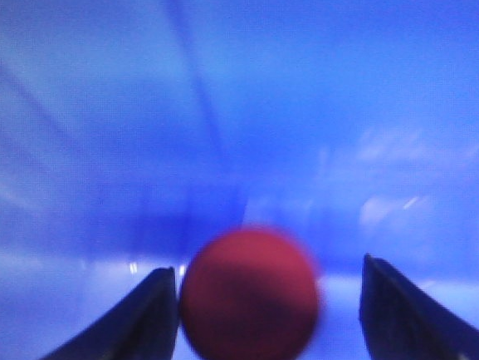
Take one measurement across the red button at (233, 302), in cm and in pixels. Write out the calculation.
True span: about 3.7 cm
Endpoints: (180, 302), (320, 302)
Apparent span = 320 - 180 = 140 px
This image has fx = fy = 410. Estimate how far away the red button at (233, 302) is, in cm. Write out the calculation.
Depth = focal length * true span / apparent span = 410 * 3.7 / 140 = 10.8 cm
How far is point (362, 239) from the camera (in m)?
0.19
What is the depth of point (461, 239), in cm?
18.7
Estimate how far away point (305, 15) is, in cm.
10.7
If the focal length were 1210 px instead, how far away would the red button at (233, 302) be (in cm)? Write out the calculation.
Depth = focal length * true span / apparent span = 1210 * 3.7 / 140 = 32.0 cm
